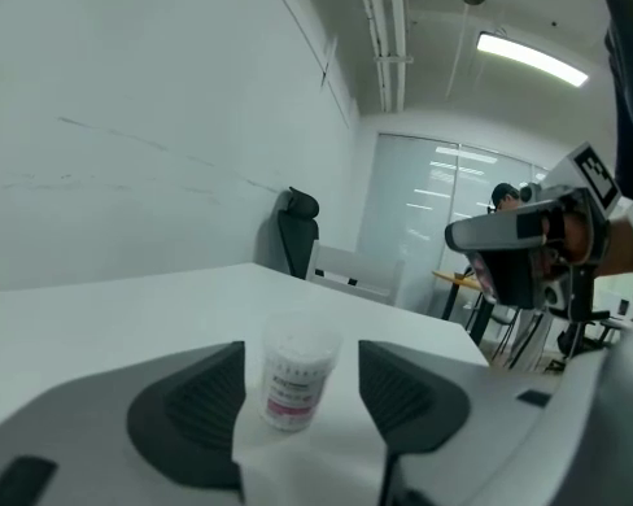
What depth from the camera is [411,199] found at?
236.7 cm

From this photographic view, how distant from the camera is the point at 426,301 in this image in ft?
7.803

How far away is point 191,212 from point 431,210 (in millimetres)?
2591

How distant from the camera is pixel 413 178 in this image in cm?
234.1

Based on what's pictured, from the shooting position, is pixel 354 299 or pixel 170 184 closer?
pixel 354 299

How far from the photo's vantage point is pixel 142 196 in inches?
17.24

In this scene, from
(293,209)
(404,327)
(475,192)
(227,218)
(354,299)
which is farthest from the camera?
(475,192)

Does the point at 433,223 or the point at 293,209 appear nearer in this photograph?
the point at 293,209

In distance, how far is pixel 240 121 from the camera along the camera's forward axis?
27.48 inches

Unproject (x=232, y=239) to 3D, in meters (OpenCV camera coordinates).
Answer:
(-0.386, -0.062, 0.856)

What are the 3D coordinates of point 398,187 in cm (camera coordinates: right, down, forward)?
(109.2, -86.0, 240.6)

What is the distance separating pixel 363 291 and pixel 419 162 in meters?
2.388

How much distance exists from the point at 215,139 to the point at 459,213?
271.1 centimetres

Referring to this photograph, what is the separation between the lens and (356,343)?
0.277 m

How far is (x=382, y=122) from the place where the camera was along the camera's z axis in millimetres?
2379

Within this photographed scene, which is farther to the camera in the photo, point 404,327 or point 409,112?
point 409,112

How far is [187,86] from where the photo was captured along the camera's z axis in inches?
17.25

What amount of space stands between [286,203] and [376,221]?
1661 millimetres

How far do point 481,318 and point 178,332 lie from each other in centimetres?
209.7

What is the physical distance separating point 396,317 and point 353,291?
335 millimetres

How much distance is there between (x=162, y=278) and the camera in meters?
0.320

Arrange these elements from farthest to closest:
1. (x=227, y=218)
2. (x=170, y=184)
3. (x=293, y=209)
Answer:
1. (x=293, y=209)
2. (x=227, y=218)
3. (x=170, y=184)

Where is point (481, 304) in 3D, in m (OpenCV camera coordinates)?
(1.529, 0.478, 1.487)
